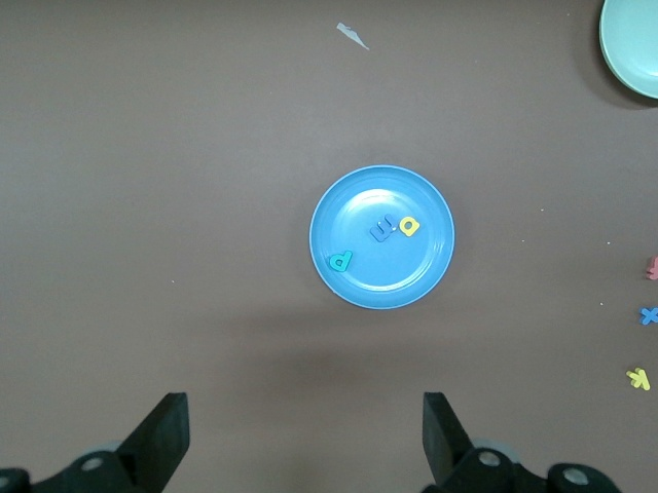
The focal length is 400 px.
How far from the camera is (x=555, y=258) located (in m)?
0.567

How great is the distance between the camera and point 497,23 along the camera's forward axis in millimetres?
541

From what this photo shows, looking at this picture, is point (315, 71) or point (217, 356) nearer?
point (315, 71)

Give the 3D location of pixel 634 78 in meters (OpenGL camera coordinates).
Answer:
(0.410, 0.234, -0.536)

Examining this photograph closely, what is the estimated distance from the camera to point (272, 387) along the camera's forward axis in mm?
589

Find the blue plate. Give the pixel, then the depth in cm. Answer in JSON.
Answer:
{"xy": [396, 275], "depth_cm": 56.4}

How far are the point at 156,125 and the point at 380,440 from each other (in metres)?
0.561

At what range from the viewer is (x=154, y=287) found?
579 mm

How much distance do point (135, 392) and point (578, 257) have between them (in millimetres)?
679

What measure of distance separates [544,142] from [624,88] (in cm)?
12.9

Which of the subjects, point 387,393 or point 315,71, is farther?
point 387,393

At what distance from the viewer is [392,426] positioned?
591 millimetres

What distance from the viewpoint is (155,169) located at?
56.4 centimetres

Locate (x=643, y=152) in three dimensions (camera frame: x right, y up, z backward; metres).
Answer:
(0.435, 0.138, -0.552)

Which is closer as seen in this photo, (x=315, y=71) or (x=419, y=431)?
(x=315, y=71)

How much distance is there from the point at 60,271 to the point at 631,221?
32.58 inches

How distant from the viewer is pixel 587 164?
0.555 metres

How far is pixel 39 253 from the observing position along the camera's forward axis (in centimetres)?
57.7
